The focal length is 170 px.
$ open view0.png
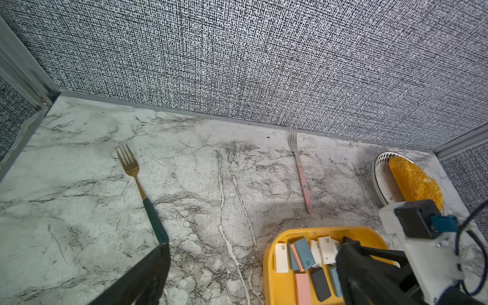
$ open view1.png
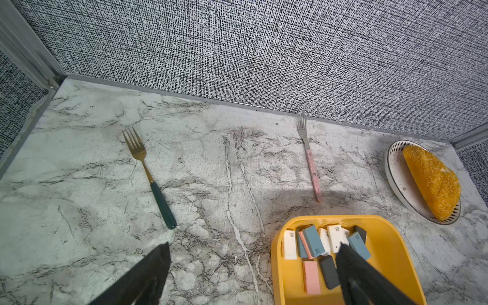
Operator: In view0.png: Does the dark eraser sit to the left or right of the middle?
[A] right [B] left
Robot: [A]
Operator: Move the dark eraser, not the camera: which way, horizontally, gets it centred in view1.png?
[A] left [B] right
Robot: [A]
